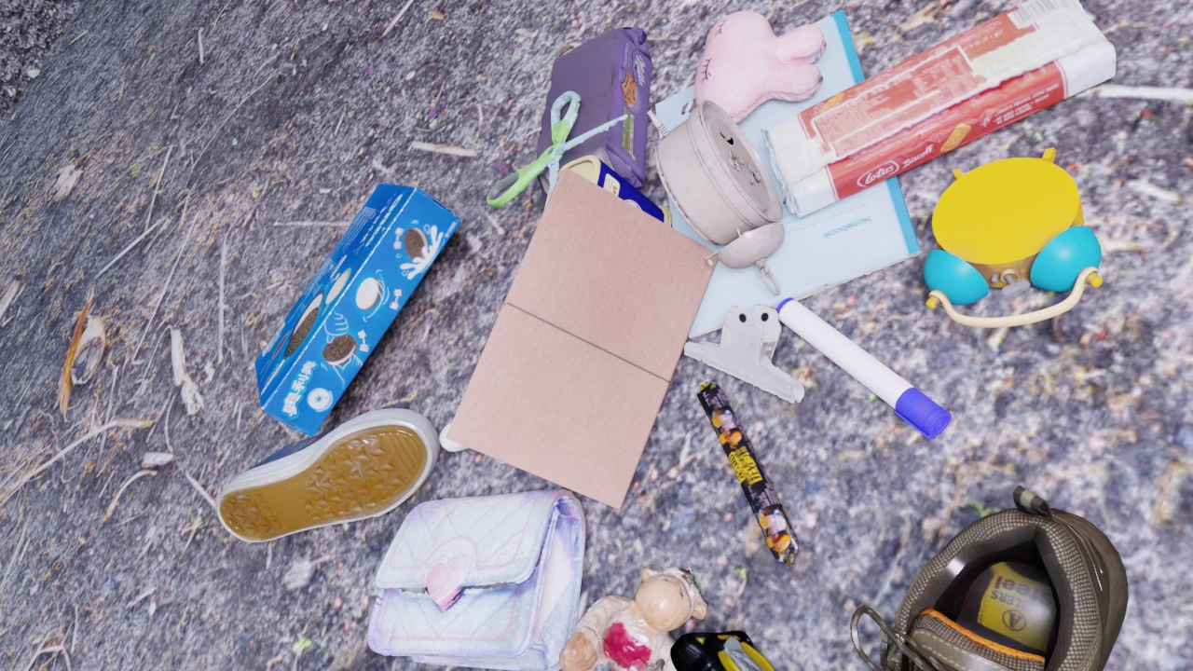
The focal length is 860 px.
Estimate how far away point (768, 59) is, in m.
0.671
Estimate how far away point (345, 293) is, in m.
0.799
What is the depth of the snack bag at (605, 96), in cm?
78.5
